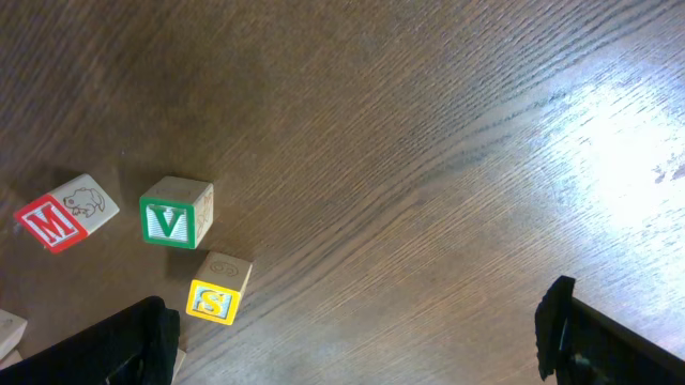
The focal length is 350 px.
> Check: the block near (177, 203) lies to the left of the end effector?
yes
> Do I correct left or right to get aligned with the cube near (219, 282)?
That's left.
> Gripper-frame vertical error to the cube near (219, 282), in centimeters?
It's 6.9 cm down in the gripper's frame.
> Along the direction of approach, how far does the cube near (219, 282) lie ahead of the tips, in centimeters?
Approx. 9.9 cm.
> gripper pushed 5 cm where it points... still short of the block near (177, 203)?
yes
